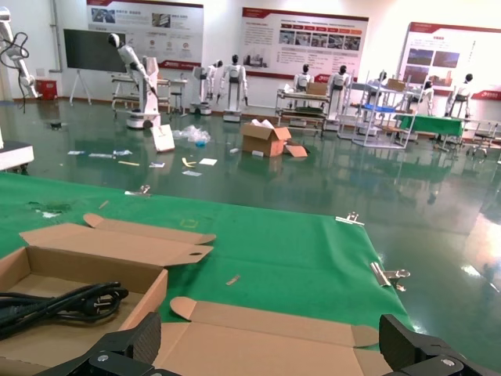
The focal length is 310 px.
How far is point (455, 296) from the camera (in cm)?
180.1
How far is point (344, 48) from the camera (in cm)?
640.2
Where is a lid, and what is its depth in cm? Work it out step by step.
Location: (95, 221)
Opposite edges: (84, 219), (210, 241)
Apparent span = sqrt((210 - 84)**2 + (241 - 219)**2) = 128 px
Actual span ~ 29.4 cm
Depth = focal length * actual span / apparent span = 310 * 29.4 / 128 = 71.2 cm
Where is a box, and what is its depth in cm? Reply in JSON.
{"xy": [227, 340], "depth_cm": 41.3}
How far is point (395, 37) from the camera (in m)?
6.171
